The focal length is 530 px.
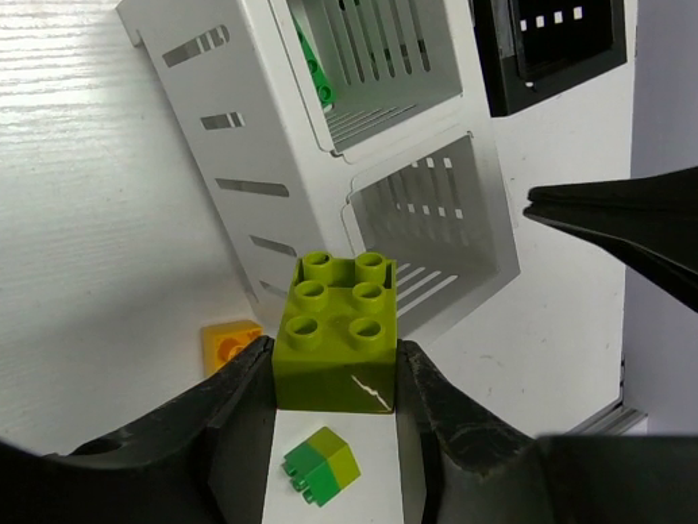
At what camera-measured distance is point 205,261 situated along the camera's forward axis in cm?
32.3

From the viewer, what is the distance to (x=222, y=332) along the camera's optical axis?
1.050ft

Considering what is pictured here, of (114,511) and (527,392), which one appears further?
(527,392)

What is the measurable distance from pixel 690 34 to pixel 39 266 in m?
0.621

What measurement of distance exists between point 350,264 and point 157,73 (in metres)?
0.194

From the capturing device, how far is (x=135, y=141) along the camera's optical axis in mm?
290

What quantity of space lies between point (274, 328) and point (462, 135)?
0.177 m

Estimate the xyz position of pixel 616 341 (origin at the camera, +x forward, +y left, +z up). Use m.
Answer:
(0.617, -0.317, -0.094)

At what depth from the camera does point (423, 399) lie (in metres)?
0.095

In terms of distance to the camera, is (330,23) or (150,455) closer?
(150,455)

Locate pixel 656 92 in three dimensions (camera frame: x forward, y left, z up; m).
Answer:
(0.581, -0.337, 0.185)

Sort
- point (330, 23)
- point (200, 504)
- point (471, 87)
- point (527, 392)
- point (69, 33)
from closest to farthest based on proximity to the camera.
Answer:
1. point (200, 504)
2. point (471, 87)
3. point (69, 33)
4. point (330, 23)
5. point (527, 392)

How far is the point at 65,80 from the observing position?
26.7 cm

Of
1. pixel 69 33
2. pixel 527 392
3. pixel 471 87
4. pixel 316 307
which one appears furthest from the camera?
pixel 527 392

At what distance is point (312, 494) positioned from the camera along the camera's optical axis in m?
0.360

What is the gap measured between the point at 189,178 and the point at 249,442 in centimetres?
23.2

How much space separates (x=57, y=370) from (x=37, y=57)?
159 mm

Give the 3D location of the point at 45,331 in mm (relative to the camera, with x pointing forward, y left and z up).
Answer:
(279, 161, -37)

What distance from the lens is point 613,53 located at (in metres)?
0.300

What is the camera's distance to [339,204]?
0.214 metres

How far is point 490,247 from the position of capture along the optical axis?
27.4cm

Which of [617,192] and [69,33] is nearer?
[617,192]

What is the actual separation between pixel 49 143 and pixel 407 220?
0.194 m
